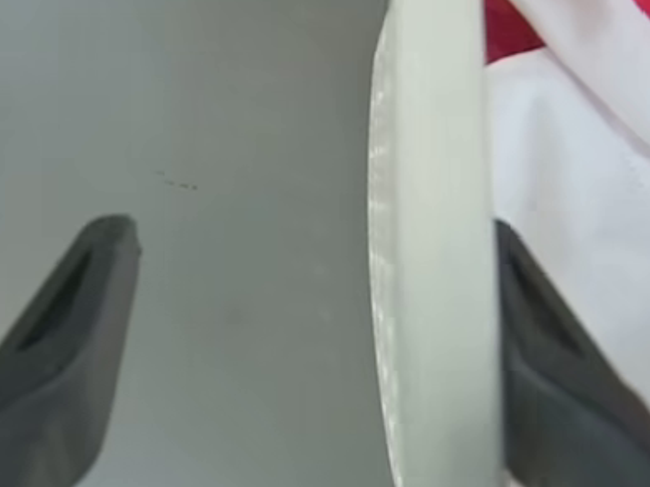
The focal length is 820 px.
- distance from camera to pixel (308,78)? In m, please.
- That's 0.232 m.
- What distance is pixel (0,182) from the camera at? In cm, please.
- Depth: 22.7 cm.
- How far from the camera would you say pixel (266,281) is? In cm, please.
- 23.1 cm from the camera.
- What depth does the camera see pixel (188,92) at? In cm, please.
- I'd say 23.1 cm.
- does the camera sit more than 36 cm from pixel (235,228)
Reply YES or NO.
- NO
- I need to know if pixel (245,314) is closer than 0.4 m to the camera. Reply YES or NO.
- YES
